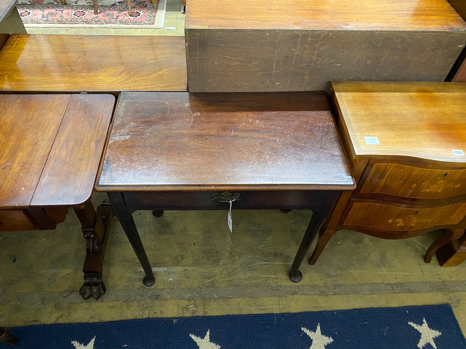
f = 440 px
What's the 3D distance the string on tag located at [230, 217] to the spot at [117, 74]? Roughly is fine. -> About 2 ft.
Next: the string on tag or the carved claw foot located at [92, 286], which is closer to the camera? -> The string on tag.
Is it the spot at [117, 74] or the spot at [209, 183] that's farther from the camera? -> The spot at [117, 74].
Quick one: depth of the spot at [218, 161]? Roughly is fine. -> About 4 ft.
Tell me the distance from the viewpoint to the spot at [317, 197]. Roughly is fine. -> About 4 ft.
